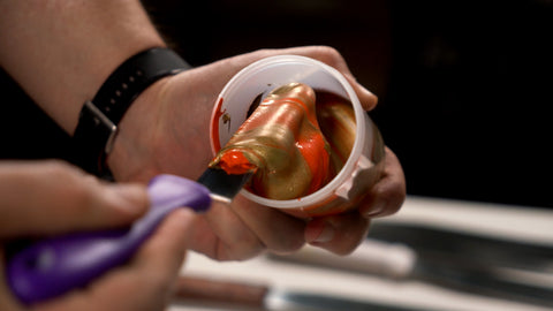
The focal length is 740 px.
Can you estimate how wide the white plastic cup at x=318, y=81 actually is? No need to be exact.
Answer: 0.09 metres wide.
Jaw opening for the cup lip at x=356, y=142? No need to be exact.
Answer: I'd estimate 0.08 metres.
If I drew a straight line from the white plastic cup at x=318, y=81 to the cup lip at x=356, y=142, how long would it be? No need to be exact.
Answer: Estimated: 0.05 metres.
